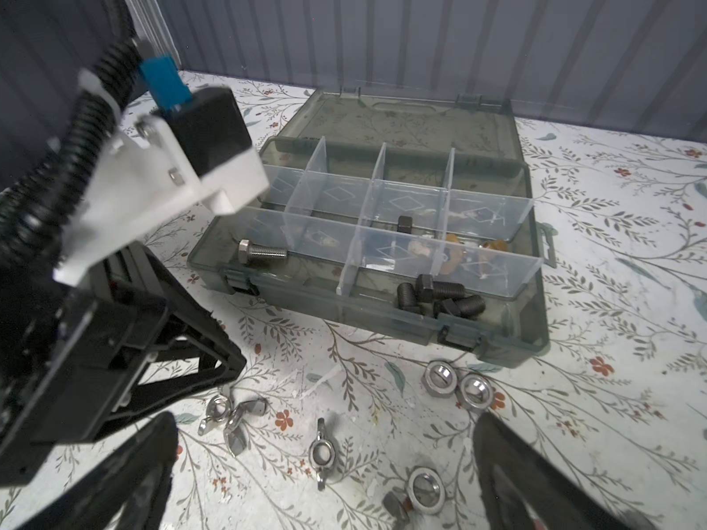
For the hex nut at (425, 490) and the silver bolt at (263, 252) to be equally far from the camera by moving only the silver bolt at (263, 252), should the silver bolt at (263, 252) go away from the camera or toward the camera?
toward the camera
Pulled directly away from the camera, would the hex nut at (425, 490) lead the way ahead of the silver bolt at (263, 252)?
no
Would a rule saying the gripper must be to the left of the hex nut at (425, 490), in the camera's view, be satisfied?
yes
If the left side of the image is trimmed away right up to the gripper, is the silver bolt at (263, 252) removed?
yes
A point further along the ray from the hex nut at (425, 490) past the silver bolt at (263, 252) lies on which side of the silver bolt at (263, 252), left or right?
left
